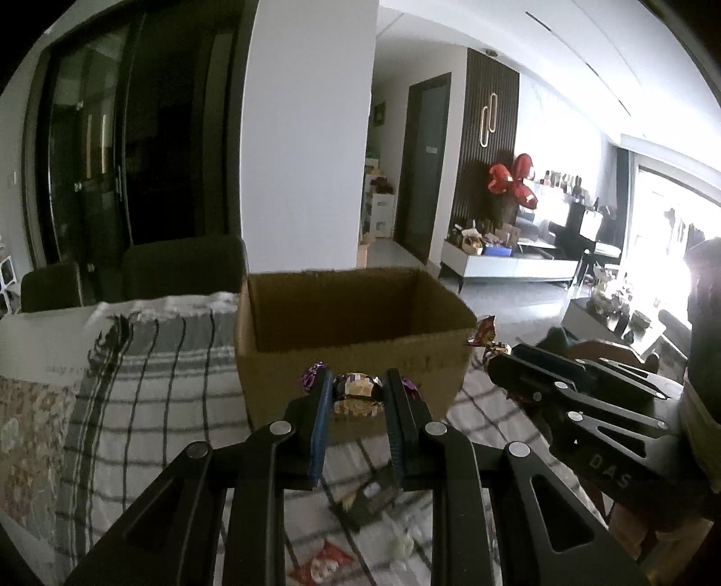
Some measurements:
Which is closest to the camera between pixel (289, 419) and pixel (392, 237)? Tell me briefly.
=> Pretty sure it's pixel (289, 419).
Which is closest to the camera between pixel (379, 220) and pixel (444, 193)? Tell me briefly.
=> Pretty sure it's pixel (444, 193).
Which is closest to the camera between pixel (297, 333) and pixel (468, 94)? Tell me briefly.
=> Pretty sure it's pixel (297, 333).
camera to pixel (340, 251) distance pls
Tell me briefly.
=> Looks like 1.43 metres.
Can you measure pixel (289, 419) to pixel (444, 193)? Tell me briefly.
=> 2.67 metres
